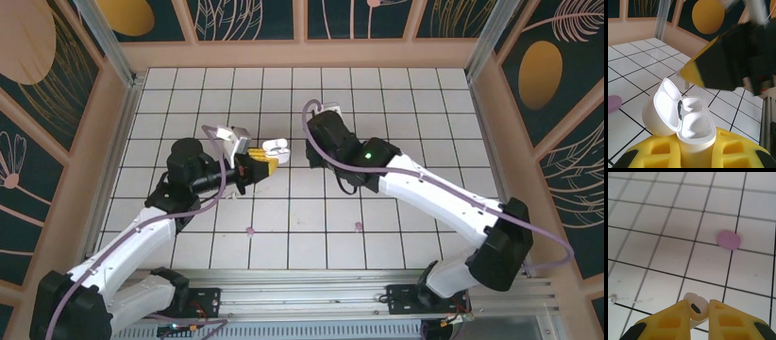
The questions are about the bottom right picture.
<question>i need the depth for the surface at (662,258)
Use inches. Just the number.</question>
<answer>14.3</answer>
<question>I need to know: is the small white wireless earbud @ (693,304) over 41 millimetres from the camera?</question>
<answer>Yes.</answer>
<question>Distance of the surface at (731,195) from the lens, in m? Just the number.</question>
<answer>0.411</answer>
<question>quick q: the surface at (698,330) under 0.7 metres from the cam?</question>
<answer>Yes.</answer>
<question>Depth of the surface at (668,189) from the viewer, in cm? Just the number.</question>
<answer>45.8</answer>
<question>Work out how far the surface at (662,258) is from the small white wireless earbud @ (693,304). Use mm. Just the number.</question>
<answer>289</answer>
